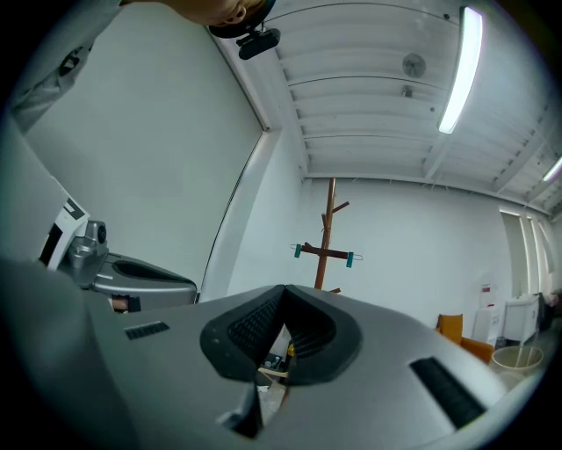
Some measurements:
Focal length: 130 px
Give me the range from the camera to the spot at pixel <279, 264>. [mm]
Roughly 1503 millimeters.
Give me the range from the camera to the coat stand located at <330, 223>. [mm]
Roughly 599 millimeters.
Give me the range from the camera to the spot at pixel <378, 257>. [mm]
Roughly 1407 millimeters.
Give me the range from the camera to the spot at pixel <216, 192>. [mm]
Roughly 899 millimeters.
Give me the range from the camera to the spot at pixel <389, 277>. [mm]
Roughly 1265 millimeters.
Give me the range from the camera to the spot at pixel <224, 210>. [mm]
Roughly 988 millimeters.
